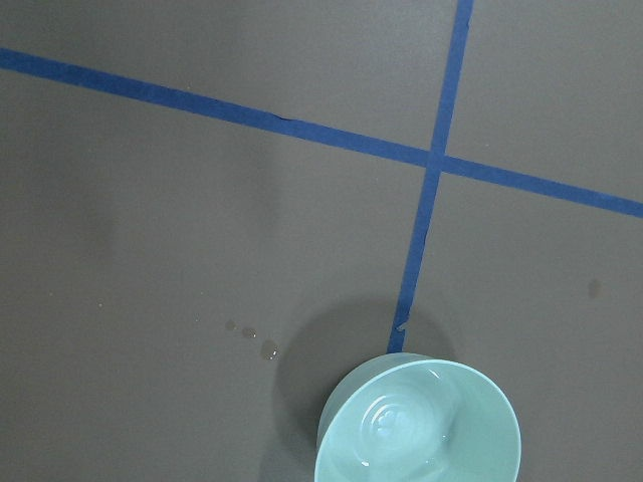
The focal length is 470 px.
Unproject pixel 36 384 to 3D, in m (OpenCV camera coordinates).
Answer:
(-0.155, 0.077, 0.252)

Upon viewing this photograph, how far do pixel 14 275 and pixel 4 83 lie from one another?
0.322 feet

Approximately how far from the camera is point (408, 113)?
0.907ft

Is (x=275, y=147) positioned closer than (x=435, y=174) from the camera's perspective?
Yes

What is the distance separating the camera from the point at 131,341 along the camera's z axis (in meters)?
0.260

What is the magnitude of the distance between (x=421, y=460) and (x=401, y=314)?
0.097m

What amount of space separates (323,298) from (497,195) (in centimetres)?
12.8

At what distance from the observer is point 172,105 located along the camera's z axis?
0.251 m

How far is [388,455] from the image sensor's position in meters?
0.294

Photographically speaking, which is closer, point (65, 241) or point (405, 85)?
point (65, 241)

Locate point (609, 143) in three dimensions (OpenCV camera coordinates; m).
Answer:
(0.189, -0.066, 0.305)

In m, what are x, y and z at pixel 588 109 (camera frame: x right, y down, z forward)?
(0.172, -0.086, 0.300)

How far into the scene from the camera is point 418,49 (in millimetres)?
273

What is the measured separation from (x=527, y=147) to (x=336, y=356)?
17.8cm

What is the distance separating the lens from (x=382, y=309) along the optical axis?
28.7 centimetres

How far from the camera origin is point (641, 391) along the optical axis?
33.3cm

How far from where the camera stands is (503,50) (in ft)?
0.931

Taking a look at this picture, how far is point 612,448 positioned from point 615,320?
95 mm

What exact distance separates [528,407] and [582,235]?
0.397 ft

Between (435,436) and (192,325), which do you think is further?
(435,436)

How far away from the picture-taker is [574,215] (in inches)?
12.05
